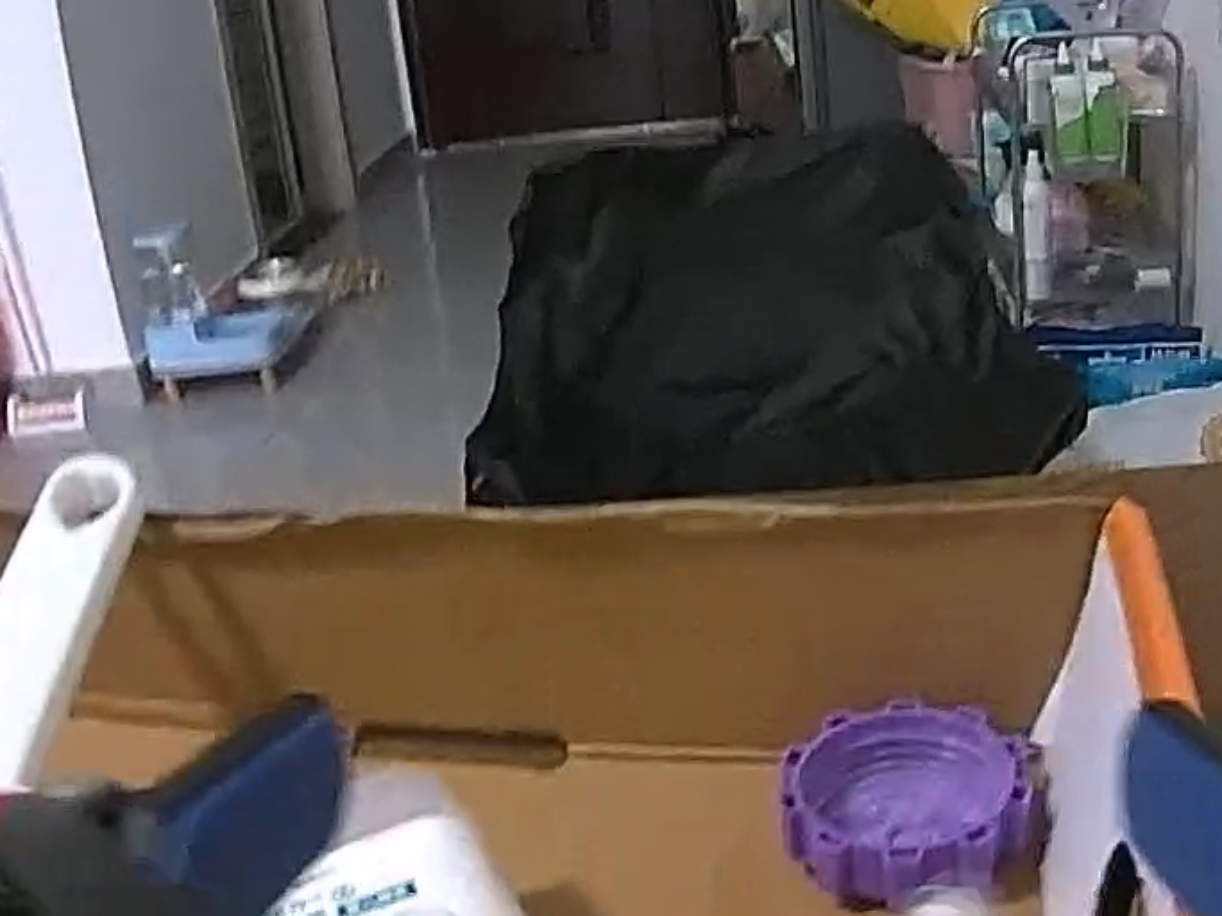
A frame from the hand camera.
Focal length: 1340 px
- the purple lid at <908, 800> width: 54 millimetres
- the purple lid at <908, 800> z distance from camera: 273 millimetres
